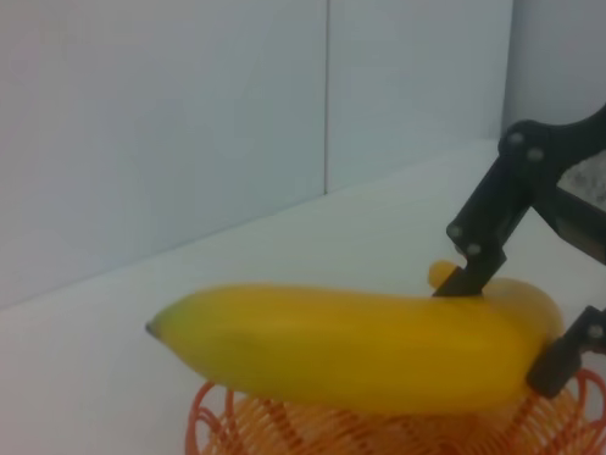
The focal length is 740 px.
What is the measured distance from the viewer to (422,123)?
32.72 inches

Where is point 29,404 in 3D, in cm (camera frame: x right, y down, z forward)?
(-13.9, 9.0, 37.3)

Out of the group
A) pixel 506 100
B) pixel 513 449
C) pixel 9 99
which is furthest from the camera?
pixel 506 100

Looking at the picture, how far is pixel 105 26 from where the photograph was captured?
0.48 m

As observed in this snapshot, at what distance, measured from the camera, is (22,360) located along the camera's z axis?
0.41m

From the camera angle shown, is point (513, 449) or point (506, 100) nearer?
point (513, 449)

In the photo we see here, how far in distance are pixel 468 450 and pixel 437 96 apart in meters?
0.57

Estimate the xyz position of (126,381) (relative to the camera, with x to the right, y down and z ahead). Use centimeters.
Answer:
(-9.5, 8.3, 39.5)

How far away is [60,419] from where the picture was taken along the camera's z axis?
0.36m

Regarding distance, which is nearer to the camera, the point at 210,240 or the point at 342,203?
the point at 210,240

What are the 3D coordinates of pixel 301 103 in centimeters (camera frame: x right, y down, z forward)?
(-0.1, -11.0, 66.1)

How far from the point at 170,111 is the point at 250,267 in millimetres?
130

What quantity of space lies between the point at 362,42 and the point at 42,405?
467 mm

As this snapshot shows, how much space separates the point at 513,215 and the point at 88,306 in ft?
0.99

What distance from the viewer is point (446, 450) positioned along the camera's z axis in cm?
32.5

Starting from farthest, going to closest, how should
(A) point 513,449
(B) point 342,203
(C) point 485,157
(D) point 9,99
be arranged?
(C) point 485,157, (B) point 342,203, (D) point 9,99, (A) point 513,449

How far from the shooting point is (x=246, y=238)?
61.1 centimetres

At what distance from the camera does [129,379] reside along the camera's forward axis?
397 millimetres

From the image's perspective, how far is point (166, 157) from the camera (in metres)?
0.55

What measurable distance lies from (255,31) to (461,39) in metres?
0.34

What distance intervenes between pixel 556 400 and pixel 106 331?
0.852ft

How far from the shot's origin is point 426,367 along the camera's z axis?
0.23 metres
